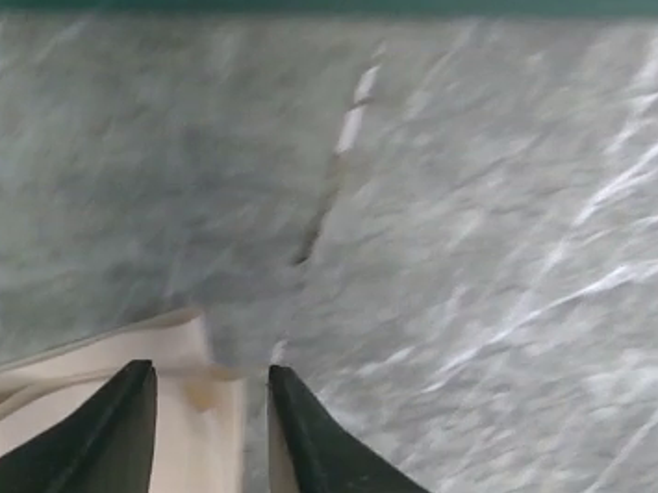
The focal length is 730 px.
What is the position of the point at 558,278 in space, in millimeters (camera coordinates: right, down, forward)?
(72, 11, 240)

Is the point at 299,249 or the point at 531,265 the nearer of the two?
the point at 299,249

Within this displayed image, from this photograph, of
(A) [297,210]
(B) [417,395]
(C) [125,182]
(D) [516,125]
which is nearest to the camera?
(C) [125,182]

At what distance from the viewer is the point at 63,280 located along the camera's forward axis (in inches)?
6.39

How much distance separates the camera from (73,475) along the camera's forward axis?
0.082 m

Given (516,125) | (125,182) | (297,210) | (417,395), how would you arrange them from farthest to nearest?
(417,395), (516,125), (297,210), (125,182)

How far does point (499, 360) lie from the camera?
0.795 ft

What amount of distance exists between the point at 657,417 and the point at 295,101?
212 millimetres

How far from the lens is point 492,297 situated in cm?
23.0

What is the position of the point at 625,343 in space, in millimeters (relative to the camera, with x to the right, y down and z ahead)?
(105, 35, 270)

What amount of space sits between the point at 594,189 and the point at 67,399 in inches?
6.52

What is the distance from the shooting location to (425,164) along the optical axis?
0.199m

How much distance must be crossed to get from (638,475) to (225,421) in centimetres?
20.4

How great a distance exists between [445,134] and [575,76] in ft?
0.141

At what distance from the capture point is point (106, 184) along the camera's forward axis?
15.9cm

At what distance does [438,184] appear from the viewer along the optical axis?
20.3cm

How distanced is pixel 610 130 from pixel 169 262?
13.7cm

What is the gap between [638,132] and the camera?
0.232 meters

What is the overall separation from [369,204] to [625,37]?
87mm

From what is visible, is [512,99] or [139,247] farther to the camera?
[512,99]

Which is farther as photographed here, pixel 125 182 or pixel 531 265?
pixel 531 265

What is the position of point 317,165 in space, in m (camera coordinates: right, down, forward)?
(-0.003, -0.020, 0.183)

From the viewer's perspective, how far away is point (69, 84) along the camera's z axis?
0.148 metres
